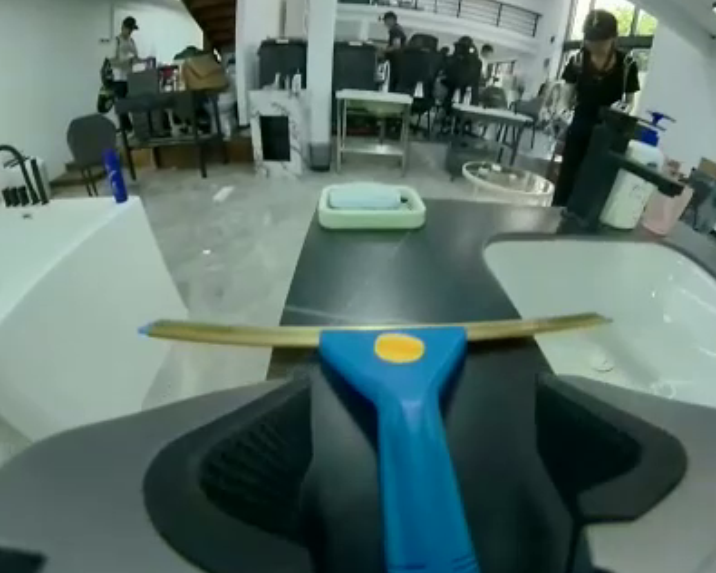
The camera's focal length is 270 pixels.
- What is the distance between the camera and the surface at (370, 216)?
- Looks like 0.3 m.
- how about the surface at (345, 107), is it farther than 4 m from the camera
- No
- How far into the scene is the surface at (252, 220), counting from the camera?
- 2.1 m from the camera.
